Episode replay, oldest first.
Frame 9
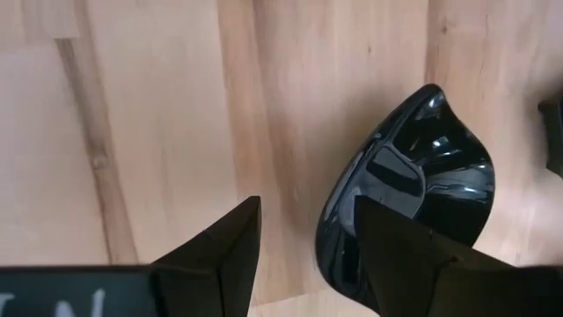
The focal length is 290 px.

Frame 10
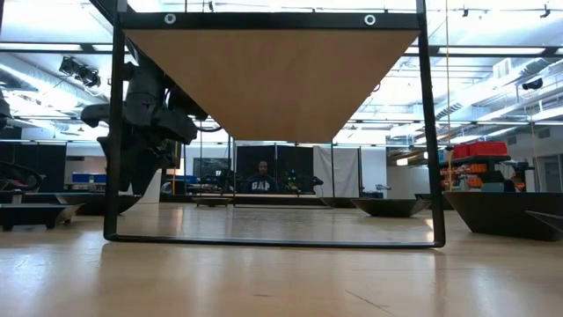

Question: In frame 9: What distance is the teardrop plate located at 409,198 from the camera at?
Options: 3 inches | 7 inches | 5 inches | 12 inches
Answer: 5 inches

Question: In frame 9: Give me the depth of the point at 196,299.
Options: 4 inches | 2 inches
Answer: 2 inches

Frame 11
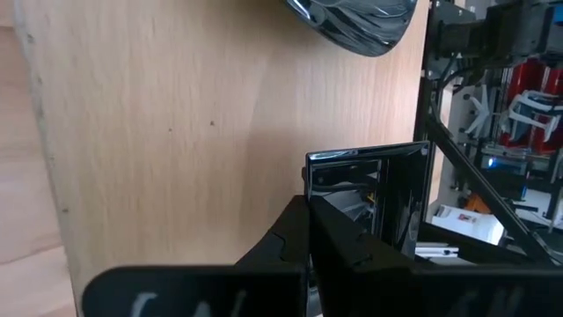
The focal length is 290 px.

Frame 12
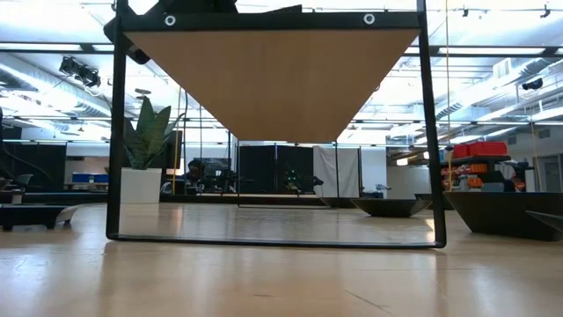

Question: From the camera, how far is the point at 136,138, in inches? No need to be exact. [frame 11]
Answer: 3 inches

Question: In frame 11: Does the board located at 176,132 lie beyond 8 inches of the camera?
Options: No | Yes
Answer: No

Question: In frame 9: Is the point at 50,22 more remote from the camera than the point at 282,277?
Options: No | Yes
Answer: No

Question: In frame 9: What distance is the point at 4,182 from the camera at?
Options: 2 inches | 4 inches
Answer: 4 inches

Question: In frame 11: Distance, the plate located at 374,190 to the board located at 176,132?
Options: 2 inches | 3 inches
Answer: 3 inches

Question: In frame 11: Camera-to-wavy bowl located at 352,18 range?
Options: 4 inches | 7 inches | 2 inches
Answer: 4 inches

